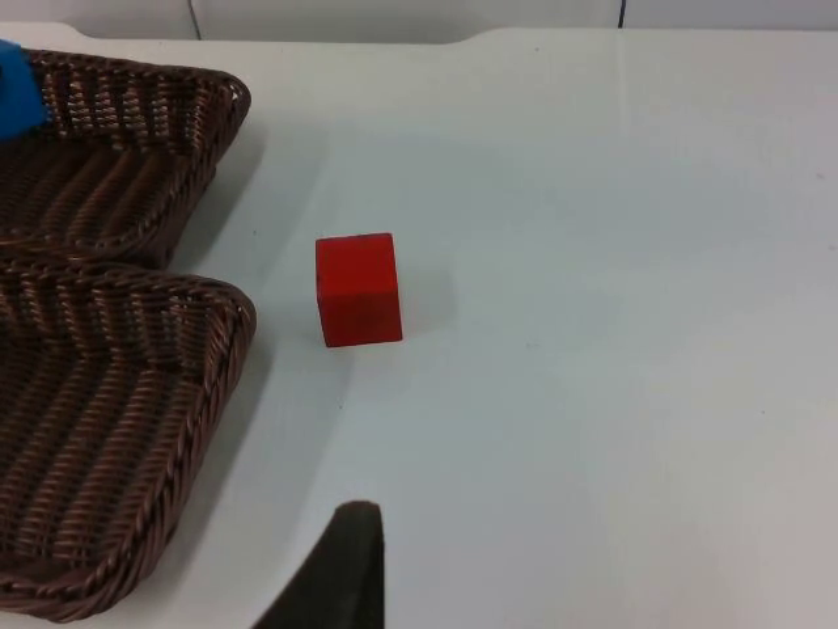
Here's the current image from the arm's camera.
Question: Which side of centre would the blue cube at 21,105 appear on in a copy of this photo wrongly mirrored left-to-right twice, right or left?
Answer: left

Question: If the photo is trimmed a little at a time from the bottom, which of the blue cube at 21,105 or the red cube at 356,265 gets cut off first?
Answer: the red cube

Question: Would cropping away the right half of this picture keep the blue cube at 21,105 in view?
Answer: yes

